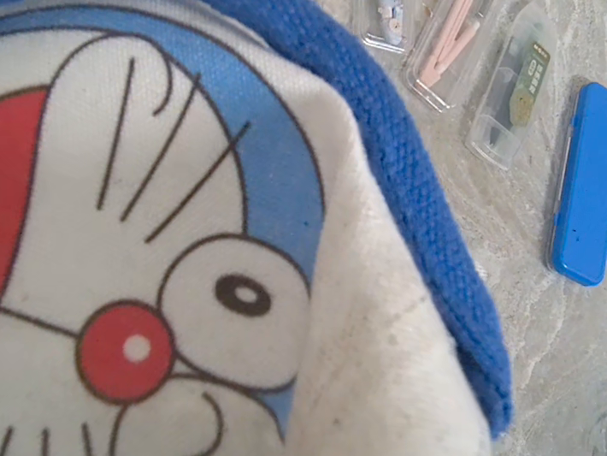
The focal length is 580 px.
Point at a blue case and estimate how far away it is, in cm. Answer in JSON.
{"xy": [585, 216], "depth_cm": 45.5}
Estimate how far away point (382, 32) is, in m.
0.42
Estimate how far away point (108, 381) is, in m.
0.13
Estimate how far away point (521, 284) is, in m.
0.44
